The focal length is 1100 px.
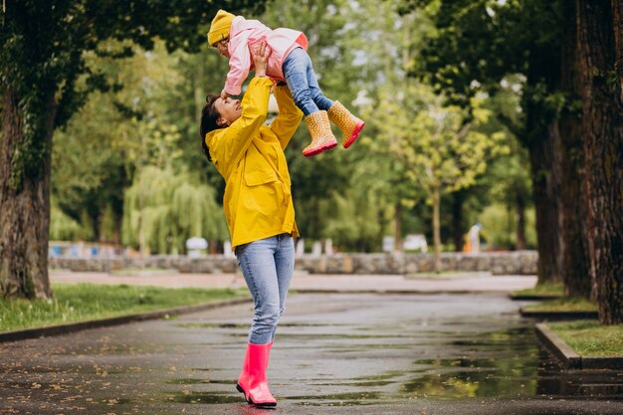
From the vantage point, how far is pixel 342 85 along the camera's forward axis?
5512 cm

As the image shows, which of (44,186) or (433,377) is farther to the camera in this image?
(44,186)

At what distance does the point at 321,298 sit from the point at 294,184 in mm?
28220

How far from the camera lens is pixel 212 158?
23.6ft

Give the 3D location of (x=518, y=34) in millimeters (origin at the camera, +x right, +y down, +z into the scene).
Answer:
(3947, -3310, 20938)

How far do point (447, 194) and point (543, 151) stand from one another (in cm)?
3358

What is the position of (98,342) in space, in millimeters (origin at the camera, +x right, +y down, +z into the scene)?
(-2517, 1596, 12914)

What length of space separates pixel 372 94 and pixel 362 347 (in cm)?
4649

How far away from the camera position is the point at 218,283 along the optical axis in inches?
1463

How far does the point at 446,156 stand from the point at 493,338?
1353 inches

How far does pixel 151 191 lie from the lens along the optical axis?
49.1m

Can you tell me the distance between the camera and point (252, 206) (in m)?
6.79

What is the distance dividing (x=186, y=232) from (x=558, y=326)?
122 feet

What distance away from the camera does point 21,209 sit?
57.8 ft

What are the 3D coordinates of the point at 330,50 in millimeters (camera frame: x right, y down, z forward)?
(1011, -8192, 57062)

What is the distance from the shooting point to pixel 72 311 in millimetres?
16797

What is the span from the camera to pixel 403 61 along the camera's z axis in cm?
5612

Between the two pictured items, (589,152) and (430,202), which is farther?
(430,202)

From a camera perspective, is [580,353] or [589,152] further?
[589,152]

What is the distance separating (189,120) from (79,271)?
9.98 meters

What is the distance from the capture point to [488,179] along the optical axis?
177 feet

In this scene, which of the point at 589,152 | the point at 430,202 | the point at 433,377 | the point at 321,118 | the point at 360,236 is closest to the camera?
the point at 321,118

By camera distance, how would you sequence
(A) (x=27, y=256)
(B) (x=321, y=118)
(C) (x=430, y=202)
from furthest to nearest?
(C) (x=430, y=202) > (A) (x=27, y=256) > (B) (x=321, y=118)
